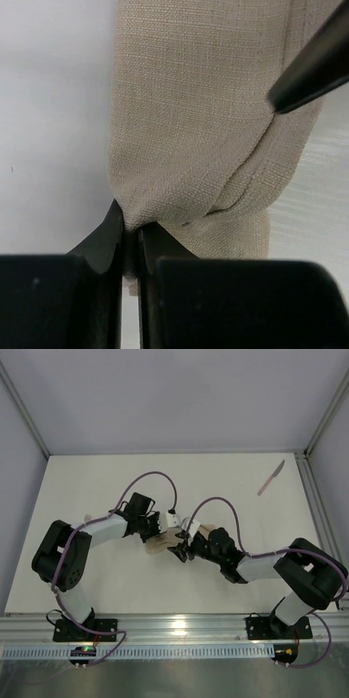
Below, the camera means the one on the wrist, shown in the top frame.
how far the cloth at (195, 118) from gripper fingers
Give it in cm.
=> The cloth at (195, 118) is 5.5 cm away.
